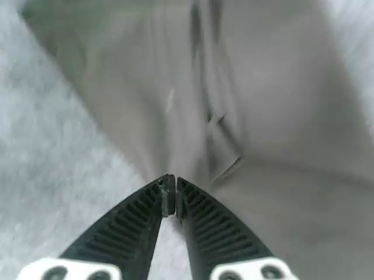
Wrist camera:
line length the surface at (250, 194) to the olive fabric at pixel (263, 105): 6.5 cm
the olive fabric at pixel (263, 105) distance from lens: 16.3 cm
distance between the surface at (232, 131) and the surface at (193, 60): 5.1 cm
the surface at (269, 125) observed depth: 16.8 cm
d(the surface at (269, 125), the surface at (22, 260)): 21.7 cm
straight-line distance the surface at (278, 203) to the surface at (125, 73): 13.6 cm
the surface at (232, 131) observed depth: 17.1 cm
